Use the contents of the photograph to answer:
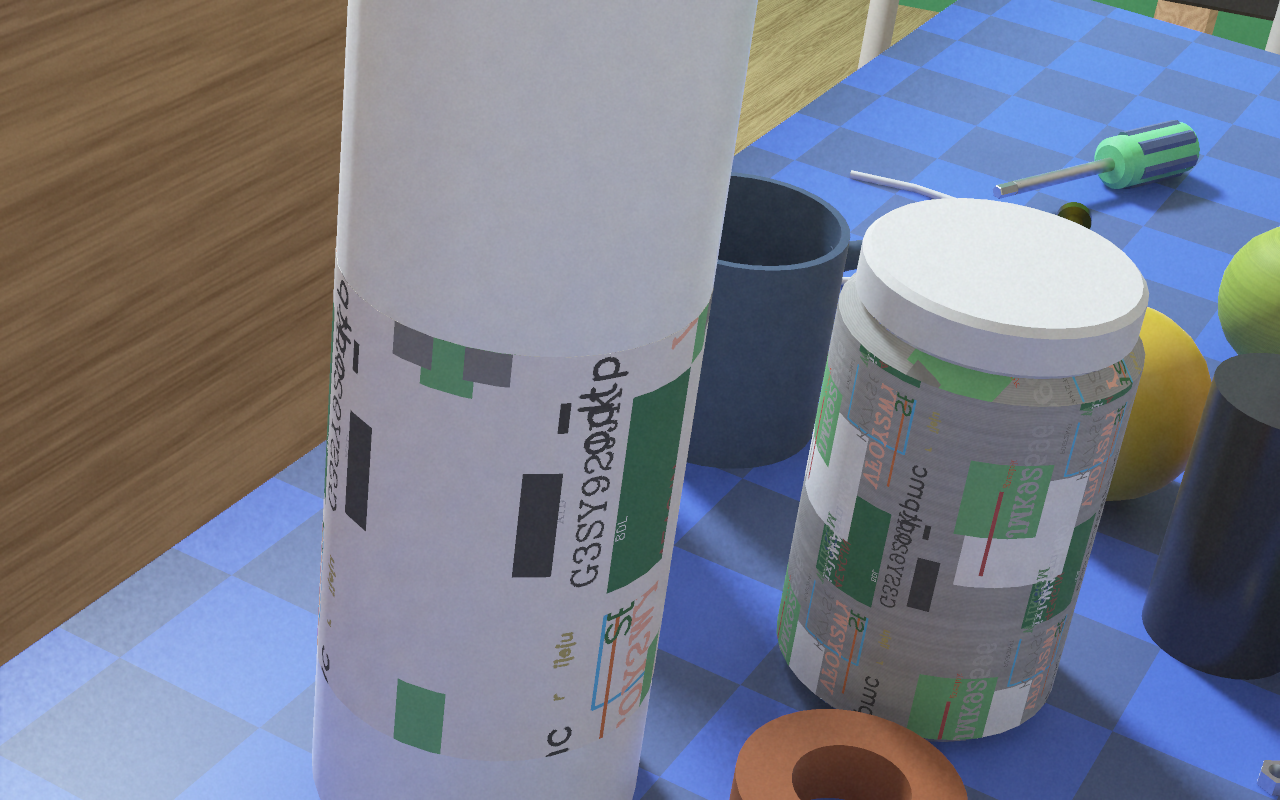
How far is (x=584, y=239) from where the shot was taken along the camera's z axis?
1.425 feet

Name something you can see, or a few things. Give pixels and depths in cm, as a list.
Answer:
- screwdriver (1125,160): 92.7 cm

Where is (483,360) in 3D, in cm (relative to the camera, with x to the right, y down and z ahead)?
(-3.4, -0.9, 44.9)

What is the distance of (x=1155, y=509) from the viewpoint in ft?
2.348

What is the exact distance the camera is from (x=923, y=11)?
384.1cm

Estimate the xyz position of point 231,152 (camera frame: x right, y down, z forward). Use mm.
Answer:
(-210, -127, 1067)

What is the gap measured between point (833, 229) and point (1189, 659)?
0.608ft

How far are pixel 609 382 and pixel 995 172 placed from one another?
52.3 cm

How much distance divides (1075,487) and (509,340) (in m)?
0.182

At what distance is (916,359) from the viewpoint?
0.537 m

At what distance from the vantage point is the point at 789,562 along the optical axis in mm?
610

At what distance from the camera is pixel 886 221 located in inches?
22.29

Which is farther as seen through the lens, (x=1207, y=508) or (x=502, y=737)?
(x=1207, y=508)

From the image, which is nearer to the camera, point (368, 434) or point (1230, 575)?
point (368, 434)

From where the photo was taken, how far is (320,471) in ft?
2.215

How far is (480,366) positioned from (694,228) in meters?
0.055

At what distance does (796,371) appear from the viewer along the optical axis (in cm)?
69.4

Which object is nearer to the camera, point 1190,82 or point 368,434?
point 368,434
